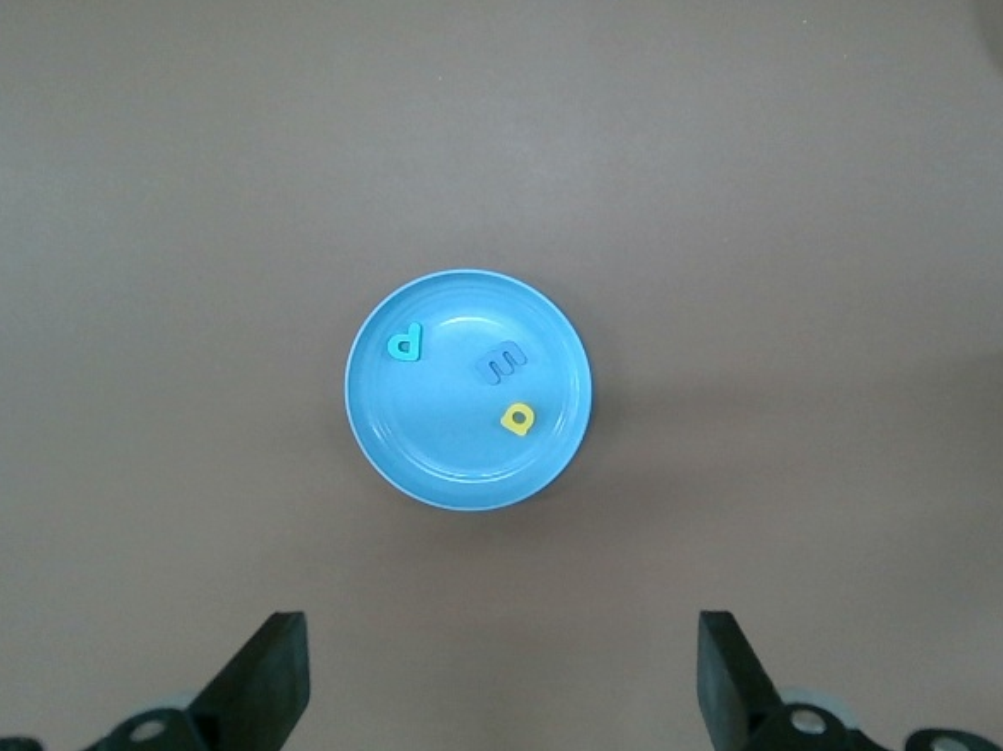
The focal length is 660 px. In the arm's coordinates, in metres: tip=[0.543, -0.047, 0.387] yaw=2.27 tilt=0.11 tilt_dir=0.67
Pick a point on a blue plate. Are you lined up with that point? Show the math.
Blue plate: at (390, 444)
Where the gripper would land: (535, 359)
Error right in the picture ≈ -0.122 m
Error up in the picture ≈ -0.069 m
Picture right, in the arm's axes = (cos(yaw), sin(yaw)) = (cos(2.27), sin(2.27)) = (-0.644, 0.765)
Picture up, in the arm's axes = (-sin(yaw), cos(yaw)) = (-0.765, -0.644)
Move = error right × picture right + error up × picture up = -0.122 × (-0.644, 0.765) + (-0.069) × (-0.765, -0.644) = (0.131, -0.049) m
New position = tip + move = (0.543, -0.047) + (0.131, -0.049) = (0.674, -0.096) m
Distance to move = √(0.131² + (-0.049)²) = 0.140 m
Lined up (within 0.02 m)? 0.140 ≥ 0.02, so no
